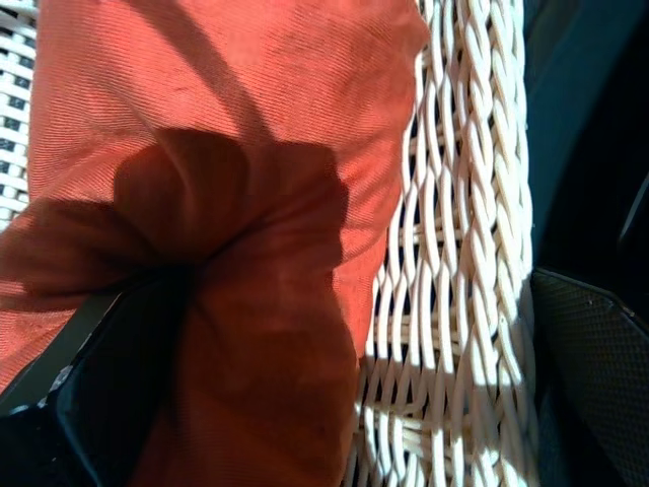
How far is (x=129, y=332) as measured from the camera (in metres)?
0.078

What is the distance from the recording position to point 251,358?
8.4 cm

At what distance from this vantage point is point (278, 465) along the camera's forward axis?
0.082m

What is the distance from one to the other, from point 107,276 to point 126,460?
0.037 meters

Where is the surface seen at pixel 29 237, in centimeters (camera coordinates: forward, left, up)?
(7.7, 5.7, 0.1)

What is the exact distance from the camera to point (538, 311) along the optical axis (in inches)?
3.93

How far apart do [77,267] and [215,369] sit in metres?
0.036

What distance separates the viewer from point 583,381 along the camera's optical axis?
0.271ft

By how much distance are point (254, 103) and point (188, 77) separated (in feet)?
0.042

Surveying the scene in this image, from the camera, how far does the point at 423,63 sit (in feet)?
0.387

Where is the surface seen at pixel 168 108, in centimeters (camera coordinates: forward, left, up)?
(7.3, 2.8, 2.5)

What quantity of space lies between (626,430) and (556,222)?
58mm

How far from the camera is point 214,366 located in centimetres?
8.6

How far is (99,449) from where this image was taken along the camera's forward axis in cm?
6.8

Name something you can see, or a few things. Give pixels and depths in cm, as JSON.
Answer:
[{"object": "red cloth", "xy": [204, 121], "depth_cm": 7.6}]
